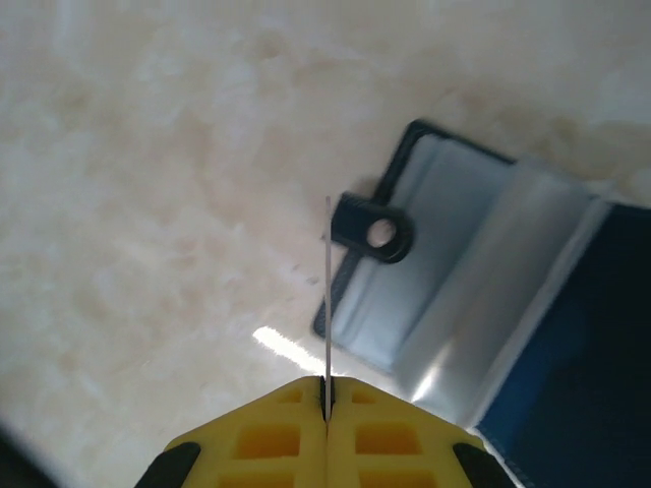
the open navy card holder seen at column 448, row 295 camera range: 6.3 in.
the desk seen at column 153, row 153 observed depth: 8.1 in.
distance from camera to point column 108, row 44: 8.2 in.
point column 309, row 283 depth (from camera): 7.3 in.
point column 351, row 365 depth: 7.2 in.
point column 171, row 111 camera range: 7.9 in.
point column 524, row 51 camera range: 6.2 in.
